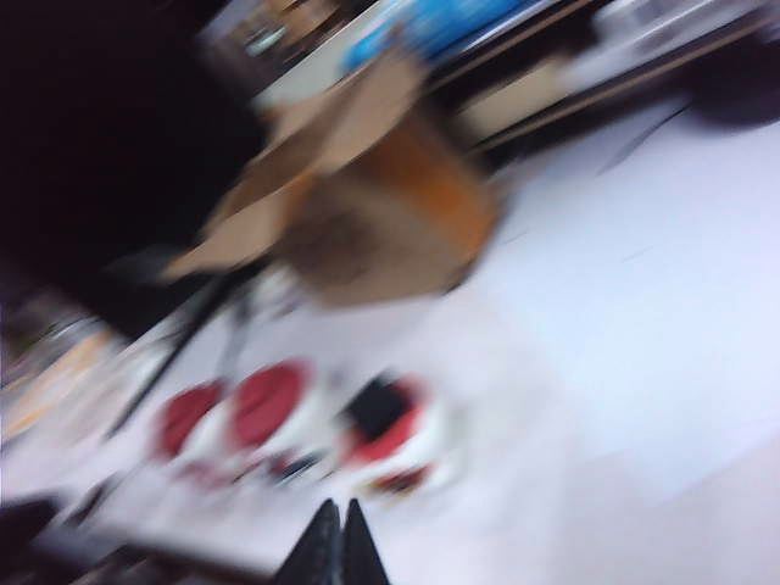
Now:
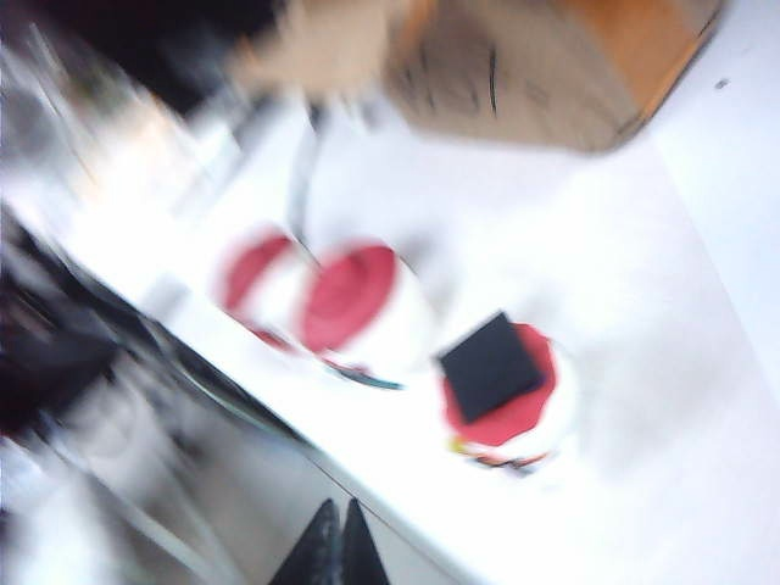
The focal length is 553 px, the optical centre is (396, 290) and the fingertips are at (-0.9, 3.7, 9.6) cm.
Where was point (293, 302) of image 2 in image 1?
[225, 423]
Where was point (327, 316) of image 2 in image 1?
[254, 407]
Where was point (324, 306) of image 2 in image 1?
[251, 403]
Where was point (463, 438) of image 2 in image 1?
[370, 461]
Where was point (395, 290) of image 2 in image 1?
[308, 384]
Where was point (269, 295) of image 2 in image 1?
[205, 431]
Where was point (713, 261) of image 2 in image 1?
[525, 335]
